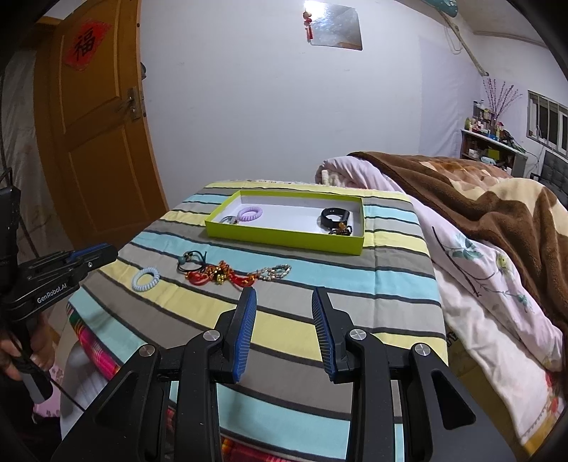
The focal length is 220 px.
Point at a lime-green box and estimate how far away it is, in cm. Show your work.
Position in the image: (288, 222)
Endpoints: (216, 208), (364, 227)
Span in pixels = √((364 − 216)² + (227 − 208)²) = 149 px
Actual span ≈ 29.2 cm
Depth = focal length × actual span ÷ span in pixels = 220 × 29.2 ÷ 149 = 43.1 cm
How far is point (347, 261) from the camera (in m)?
0.32
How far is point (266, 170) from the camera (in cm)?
144.4
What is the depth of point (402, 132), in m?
1.43
